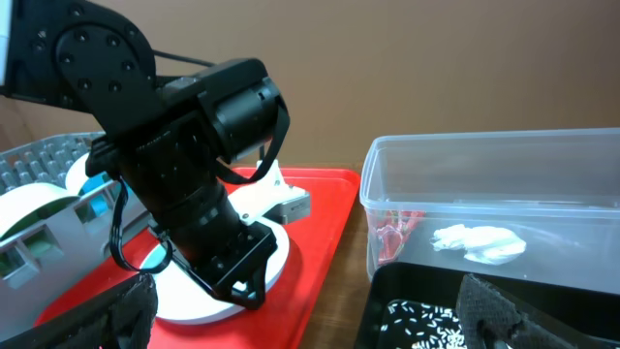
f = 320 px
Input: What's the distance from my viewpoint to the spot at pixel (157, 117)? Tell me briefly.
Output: Roughly 19.2cm.
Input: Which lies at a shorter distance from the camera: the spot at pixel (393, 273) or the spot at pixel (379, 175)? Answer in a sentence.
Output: The spot at pixel (393, 273) is nearer the lens.
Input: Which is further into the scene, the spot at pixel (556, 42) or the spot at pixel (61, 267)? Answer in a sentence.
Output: It's the spot at pixel (556, 42).
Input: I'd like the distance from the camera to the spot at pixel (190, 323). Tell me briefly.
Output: About 31.2cm.
